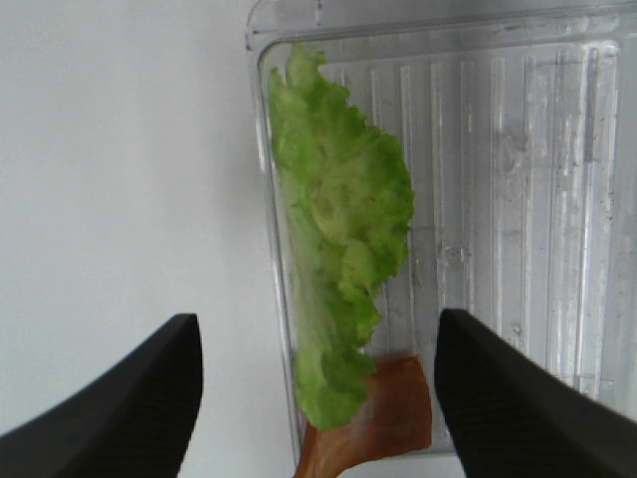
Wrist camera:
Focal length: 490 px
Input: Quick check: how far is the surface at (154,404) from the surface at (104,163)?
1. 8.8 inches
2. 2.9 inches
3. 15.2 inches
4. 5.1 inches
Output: 4.
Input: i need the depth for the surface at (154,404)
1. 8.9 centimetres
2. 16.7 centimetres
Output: 1.
